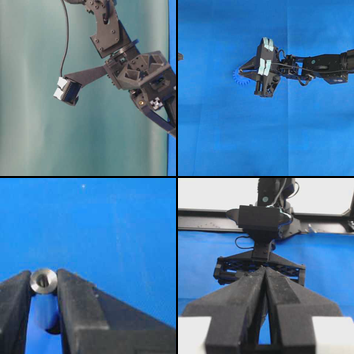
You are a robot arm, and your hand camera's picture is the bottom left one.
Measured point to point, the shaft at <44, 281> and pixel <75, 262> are 10.9cm apart.
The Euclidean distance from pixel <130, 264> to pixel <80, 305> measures 16.6cm.
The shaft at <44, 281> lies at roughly 15.5cm from the camera.
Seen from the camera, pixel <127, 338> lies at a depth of 8.2cm.
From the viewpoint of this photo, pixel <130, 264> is 26.6cm away.
